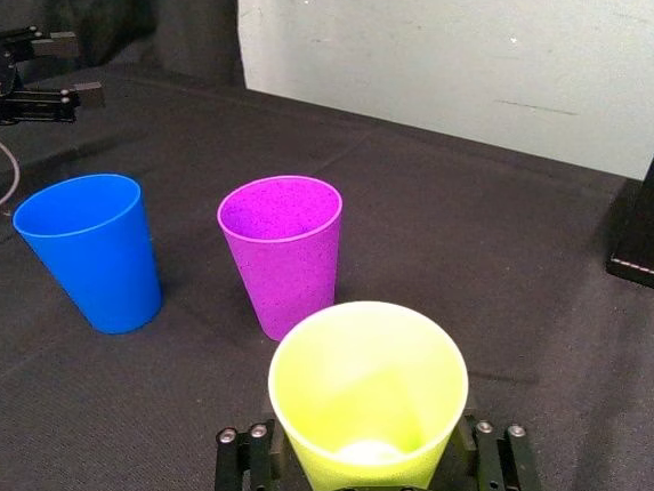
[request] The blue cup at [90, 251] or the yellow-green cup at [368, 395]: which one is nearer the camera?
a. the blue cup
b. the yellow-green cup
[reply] b
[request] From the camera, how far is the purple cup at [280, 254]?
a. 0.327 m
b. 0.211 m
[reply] b
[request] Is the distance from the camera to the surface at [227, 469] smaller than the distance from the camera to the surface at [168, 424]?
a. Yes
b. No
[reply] a
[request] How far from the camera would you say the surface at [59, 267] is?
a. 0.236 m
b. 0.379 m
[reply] a
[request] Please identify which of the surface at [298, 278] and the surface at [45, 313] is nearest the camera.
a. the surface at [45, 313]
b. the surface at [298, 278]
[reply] b
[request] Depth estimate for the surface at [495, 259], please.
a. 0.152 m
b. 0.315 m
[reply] b
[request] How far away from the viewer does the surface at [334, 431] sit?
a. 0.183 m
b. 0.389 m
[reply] a
